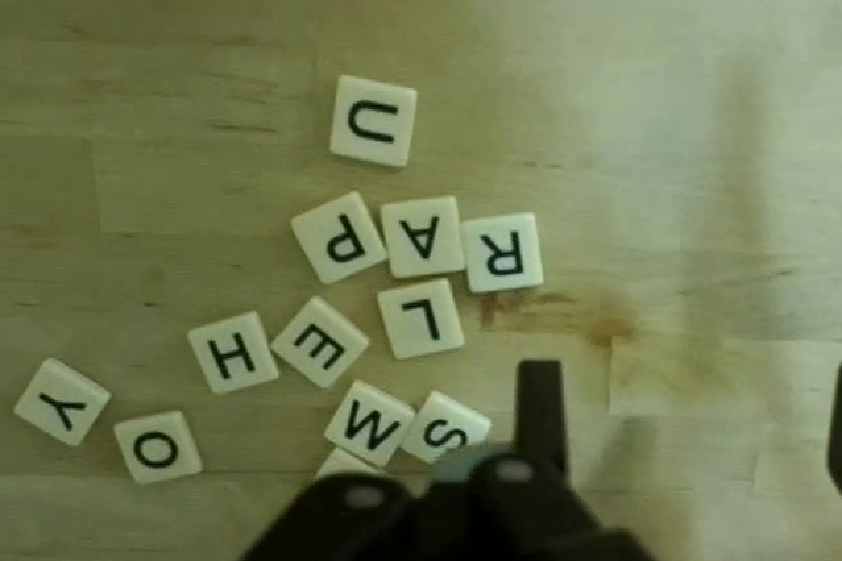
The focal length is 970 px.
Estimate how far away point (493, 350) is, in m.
0.254
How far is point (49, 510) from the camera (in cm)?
27.1
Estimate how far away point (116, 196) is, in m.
0.240
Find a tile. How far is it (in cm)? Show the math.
Location: (59, 406)
Edge pixels: (29, 382), (94, 422)
Size in pixels = √((94 − 29)² + (422 − 382)²) = 76 px
Actual size ≈ 1.9 cm
Depth = focal length × actual size / size in pixels = 970 × 1.9 / 76 = 24.2 cm
